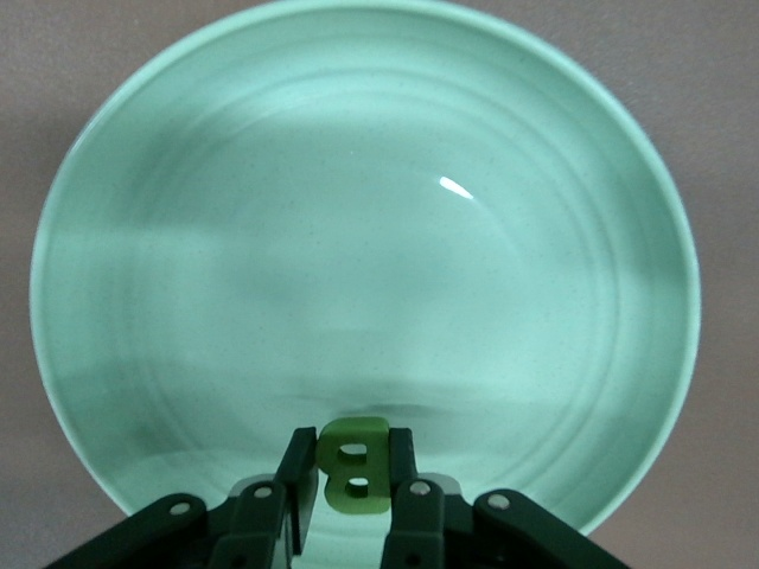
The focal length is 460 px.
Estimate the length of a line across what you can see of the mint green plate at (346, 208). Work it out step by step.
Physical span ≈ 18.6 cm
Opposite edges: (36, 245), (696, 274)
Span in pixels = sqrt((696 - 36)^2 + (274 - 245)^2) = 661 px
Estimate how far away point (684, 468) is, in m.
0.177
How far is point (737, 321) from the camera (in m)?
0.159
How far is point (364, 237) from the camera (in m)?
0.149
